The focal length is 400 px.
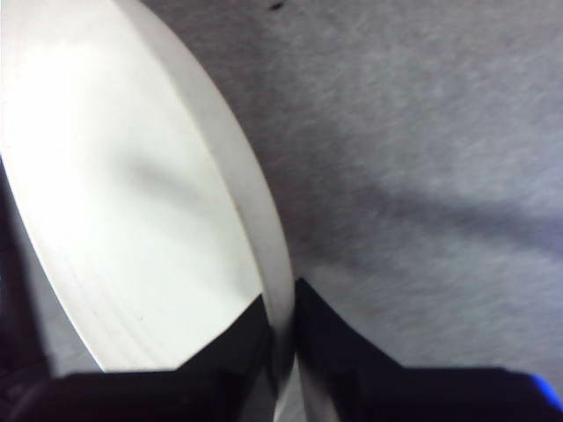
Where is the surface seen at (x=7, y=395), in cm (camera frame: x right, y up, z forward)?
(-24.6, -16.1, 34.8)

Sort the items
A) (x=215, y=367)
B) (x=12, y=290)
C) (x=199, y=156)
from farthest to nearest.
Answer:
(x=12, y=290) → (x=199, y=156) → (x=215, y=367)

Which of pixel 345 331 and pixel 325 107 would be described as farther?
pixel 325 107

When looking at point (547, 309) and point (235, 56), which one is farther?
point (235, 56)

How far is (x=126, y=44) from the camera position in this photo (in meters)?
0.12

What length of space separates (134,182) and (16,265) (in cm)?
22.7

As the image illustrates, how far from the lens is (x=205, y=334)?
159mm

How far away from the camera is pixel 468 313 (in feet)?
0.51

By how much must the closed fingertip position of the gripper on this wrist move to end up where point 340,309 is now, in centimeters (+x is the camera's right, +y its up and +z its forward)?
(2.3, -1.6, 6.1)

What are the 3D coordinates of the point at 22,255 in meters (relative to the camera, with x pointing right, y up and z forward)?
(-0.206, -0.034, 0.311)

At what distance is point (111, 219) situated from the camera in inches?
6.93

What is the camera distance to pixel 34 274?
1.041 ft

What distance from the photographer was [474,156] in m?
0.14

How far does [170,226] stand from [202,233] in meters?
0.02

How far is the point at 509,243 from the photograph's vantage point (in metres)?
0.14

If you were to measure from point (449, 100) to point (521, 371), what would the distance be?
0.10 m

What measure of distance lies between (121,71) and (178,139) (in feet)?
0.09

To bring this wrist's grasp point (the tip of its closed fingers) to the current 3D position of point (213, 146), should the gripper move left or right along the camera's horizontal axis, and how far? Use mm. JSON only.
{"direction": "left", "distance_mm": 17}

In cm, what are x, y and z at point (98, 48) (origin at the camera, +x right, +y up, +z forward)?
(-6.1, 5.3, 13.0)

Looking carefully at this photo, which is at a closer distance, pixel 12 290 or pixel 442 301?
pixel 442 301

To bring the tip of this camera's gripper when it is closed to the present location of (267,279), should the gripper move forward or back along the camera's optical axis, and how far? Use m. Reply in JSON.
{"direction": "back", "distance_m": 0.027}

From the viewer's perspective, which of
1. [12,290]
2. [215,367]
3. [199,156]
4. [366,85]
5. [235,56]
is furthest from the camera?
[12,290]

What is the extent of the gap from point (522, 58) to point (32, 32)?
0.539ft

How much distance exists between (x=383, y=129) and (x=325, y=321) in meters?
0.08

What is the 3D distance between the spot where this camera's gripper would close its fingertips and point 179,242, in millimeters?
54

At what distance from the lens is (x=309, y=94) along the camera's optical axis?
160 millimetres

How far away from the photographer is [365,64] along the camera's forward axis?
14.7 cm
